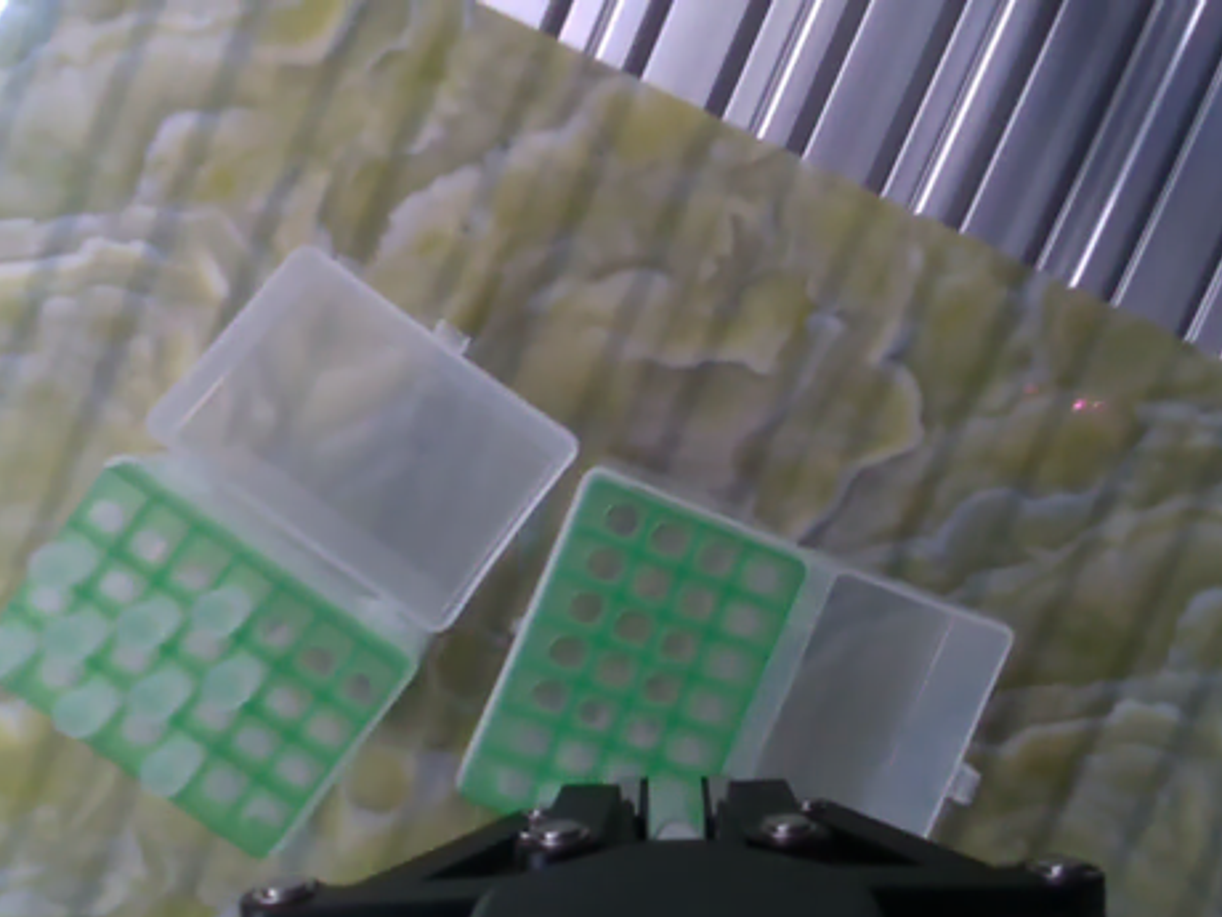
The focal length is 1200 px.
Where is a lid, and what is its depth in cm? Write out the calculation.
Position in the image: (373, 442)
Edge pixels: (223, 335), (507, 541)
Span in the image = √((507 − 223)² + (541 − 335)²) = 351 px
Real span ≈ 15.3 cm
Distance = focal length × real span ÷ span in the image = 1200 × 15.3 ÷ 351 = 52.3 cm
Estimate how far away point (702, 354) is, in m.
0.54
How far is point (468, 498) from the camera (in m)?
0.54
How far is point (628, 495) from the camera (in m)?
0.41
